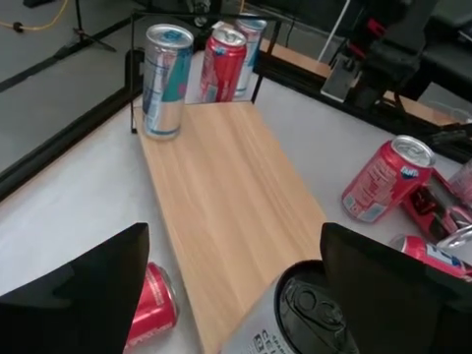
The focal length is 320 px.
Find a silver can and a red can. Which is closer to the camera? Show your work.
Silver can: pixel (168, 37), depth ≈ 34.4 cm
Red can: pixel (395, 171), depth ≈ 38.2 cm
Depths: 34.4 < 38.2
Closer: silver can
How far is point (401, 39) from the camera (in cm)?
53.5
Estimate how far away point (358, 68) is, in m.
0.731
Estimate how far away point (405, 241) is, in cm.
37.5
